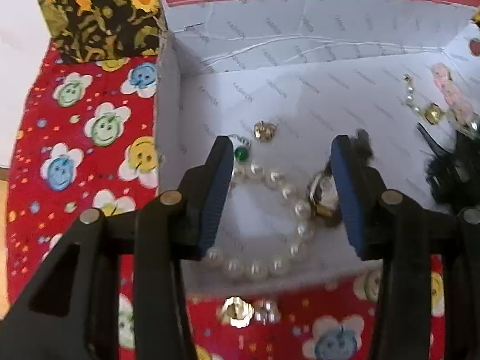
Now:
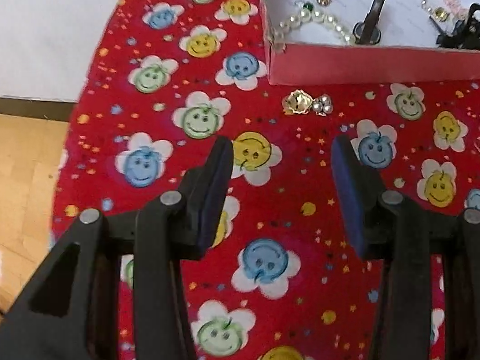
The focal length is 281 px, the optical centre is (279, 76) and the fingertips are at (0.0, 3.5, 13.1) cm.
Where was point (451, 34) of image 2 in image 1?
[447, 148]
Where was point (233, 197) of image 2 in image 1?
out of view
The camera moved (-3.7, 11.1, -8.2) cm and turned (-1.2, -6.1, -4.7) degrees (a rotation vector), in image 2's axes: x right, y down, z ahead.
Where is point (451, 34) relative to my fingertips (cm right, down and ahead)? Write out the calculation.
Same point in image 1: (447, 148)
Lens distortion: too large to triangulate
Depth ≈ 27.0 cm
Right of the camera ≈ 19.3 cm
Down from the camera ≈ -4.7 cm
From the fingertips = (right, down, depth) − fingertips = (19.3, -4.7, 27.0) − (0.0, 3.5, 13.1) = (19.3, -8.2, 13.9) cm
Would the fingertips close on that exact spot? no
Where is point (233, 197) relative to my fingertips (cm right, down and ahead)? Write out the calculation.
Same point in image 1: out of view, so can't triangulate
Depth ≈ 16.2 cm
Right of the camera ≈ -2.9 cm
Down from the camera ≈ 7.6 cm
From the fingertips = (right, down, depth) − fingertips = (-2.9, 7.6, 16.2) − (0.0, 3.5, 13.1) = (-2.9, 4.1, 3.1) cm
Would the fingertips close on that exact spot? no
